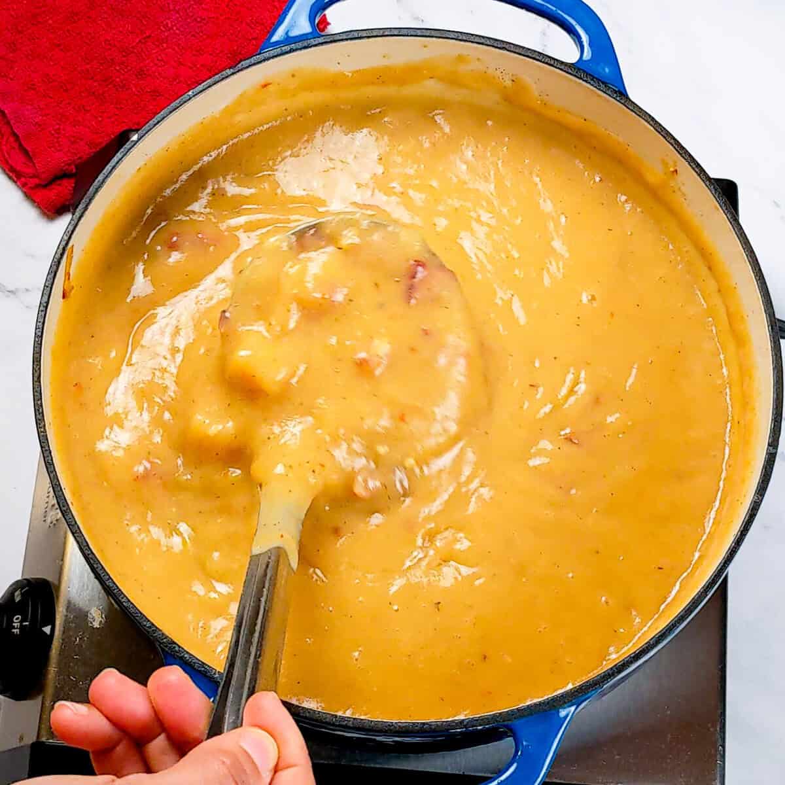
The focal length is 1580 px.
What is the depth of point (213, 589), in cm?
59.8
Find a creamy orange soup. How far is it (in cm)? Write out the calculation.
Pixel: (417, 523)
Edge pixels: (69, 297), (742, 490)
Size in the image = sqrt((742 - 69)**2 + (490 - 297)**2) = 700 px
Actual size ~ 27.5 cm
Depth = focal length * actual size / size in the image = 1580 * 27.5 / 700 = 62.1 cm
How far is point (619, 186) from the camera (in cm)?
66.7
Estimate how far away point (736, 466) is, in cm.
62.7
